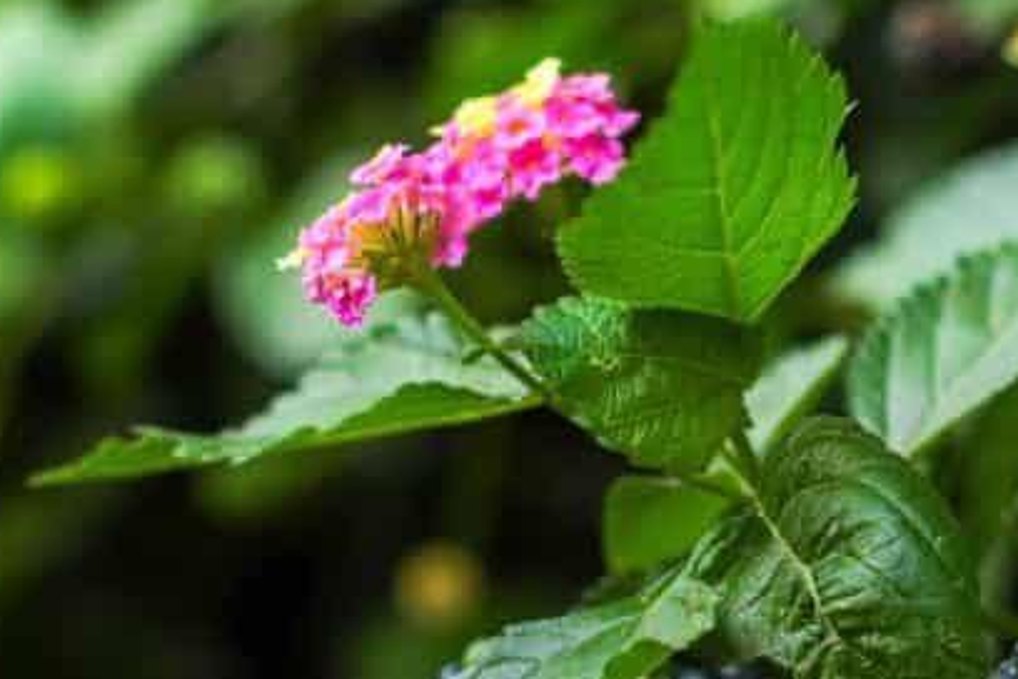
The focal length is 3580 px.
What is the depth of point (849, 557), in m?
0.322
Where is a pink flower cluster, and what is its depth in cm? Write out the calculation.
Position in the image: (457, 183)
Edge pixels: (305, 278), (615, 91)
Size in the image = √((615 - 305)² + (278 - 91)²) = 362 px
Actual size ≈ 3.4 cm
Distance from the camera = focal length × actual size / size in the image = 3580 × 3.4 / 362 = 33.6 cm
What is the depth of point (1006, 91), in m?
0.571
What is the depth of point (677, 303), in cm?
32.8
